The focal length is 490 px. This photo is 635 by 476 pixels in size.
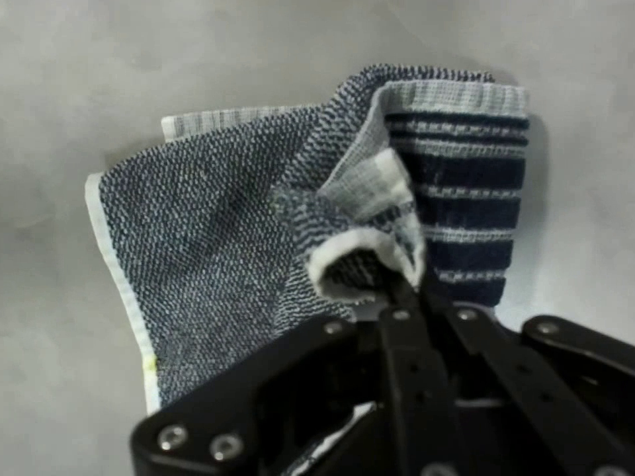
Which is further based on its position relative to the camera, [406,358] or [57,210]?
[57,210]

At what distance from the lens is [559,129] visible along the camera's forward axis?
24.4cm

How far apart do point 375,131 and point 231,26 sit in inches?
4.81

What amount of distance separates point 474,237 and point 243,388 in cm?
14.0

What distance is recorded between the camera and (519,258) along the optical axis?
0.261 metres

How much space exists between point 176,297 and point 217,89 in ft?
0.401

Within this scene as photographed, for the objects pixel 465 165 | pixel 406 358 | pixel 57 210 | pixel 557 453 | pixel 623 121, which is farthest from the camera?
pixel 57 210

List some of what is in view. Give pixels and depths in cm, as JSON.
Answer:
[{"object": "cloth", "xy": [196, 245], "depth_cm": 27.4}]

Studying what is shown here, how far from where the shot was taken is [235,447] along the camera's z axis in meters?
0.086

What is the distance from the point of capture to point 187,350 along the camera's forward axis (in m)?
0.293

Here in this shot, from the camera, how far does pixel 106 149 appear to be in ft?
0.975

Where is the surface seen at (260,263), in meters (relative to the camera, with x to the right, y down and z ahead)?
(-0.032, 0.015, 0.277)

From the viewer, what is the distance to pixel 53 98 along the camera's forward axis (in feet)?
0.976

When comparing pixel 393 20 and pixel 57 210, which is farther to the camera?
pixel 57 210

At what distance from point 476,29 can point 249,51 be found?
11.9 cm

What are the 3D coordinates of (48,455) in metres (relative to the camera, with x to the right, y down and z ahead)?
(-0.197, 0.160, 0.357)

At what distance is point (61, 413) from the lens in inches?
13.66

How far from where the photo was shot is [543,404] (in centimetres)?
8.7
